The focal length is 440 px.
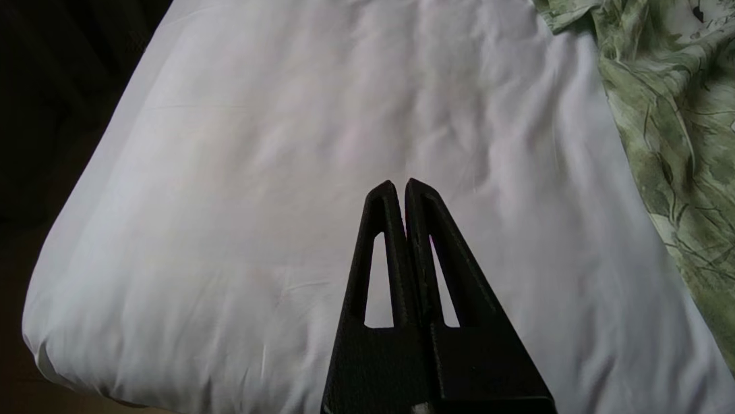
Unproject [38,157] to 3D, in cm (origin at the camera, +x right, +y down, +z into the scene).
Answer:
(-88.3, -13.2, 113.9)

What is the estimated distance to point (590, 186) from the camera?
1.143 feet

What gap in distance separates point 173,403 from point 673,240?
1.156 feet

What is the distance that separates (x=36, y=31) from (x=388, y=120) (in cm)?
118.8

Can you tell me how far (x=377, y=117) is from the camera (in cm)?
38.4

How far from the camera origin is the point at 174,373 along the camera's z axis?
0.265 m

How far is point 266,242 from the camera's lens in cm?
30.8

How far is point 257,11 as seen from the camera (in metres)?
0.466

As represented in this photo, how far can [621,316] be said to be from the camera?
0.294 m

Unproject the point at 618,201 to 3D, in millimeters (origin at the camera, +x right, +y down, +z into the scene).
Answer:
(193, -4, 338)

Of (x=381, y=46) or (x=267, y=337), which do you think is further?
(x=381, y=46)

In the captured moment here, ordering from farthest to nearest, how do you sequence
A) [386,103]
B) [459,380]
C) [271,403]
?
[386,103] > [271,403] > [459,380]

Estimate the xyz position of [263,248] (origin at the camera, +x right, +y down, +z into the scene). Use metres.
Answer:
(-0.075, 0.029, 0.306)

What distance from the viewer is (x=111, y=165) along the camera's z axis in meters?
0.332

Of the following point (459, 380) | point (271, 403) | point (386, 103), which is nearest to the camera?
point (459, 380)

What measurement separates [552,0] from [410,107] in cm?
22.5

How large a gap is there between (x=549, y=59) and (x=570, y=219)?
0.655 feet

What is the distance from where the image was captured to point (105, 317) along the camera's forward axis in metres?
0.275

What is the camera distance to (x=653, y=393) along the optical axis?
0.279 m

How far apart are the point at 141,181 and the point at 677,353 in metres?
0.394

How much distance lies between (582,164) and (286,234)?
24.7cm

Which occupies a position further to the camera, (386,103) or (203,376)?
(386,103)

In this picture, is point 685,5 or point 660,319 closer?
point 660,319
